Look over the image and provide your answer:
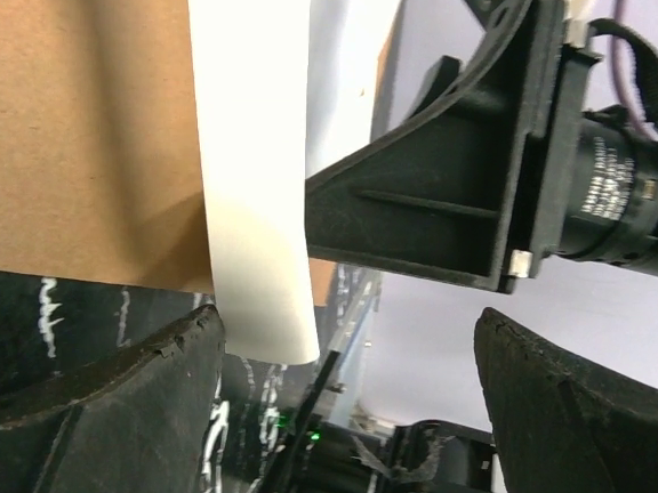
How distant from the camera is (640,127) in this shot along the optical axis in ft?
0.646

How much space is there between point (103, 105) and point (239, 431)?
0.190 m

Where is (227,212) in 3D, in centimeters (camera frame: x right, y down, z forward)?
(-2.5, -0.8, 12.3)

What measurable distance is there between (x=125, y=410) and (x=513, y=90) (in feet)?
0.478

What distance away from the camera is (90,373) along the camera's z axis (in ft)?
0.304

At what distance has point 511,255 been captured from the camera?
16.3 centimetres

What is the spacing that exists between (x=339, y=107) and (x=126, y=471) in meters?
0.247

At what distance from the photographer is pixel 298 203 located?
0.124m

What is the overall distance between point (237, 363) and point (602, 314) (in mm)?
492

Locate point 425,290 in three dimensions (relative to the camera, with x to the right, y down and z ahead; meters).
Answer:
(0.124, 0.056, 0.626)

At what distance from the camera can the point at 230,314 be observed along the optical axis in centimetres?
14.5

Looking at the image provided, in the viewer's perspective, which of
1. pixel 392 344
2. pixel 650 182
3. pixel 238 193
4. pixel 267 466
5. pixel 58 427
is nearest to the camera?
pixel 58 427

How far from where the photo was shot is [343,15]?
0.261 meters

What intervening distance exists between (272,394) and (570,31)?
0.791 ft

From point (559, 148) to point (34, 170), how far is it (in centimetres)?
15.2

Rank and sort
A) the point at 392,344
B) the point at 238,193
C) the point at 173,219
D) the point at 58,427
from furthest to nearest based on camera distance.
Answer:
the point at 392,344, the point at 173,219, the point at 238,193, the point at 58,427

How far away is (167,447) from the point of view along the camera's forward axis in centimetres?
10.6

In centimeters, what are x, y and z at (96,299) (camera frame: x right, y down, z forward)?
(-5.8, 1.3, 12.7)

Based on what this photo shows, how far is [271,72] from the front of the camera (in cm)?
10.7

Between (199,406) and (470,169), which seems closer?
(199,406)

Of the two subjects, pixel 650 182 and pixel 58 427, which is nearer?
pixel 58 427

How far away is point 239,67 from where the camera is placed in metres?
0.106
